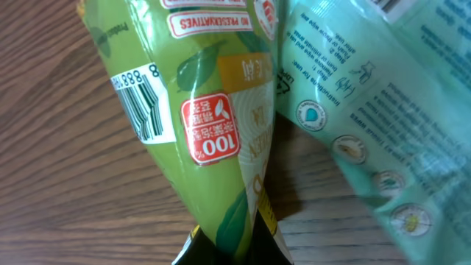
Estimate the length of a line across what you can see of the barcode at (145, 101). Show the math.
Physical size ≈ 2.1 cm
Endpoints: (132, 70), (162, 142)
Apparent size = √((162 - 132)² + (142 - 70)²) = 78 px
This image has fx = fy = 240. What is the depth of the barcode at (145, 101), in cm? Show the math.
Distance = focal length × physical size / apparent size = 240 × 2.1 / 78 = 6.5 cm
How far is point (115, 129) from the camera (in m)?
0.16
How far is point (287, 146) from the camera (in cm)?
12.3
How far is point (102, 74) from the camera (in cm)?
15.2
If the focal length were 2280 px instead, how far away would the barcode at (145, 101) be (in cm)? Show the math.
Distance = focal length × physical size / apparent size = 2280 × 2.1 / 78 = 61.4 cm
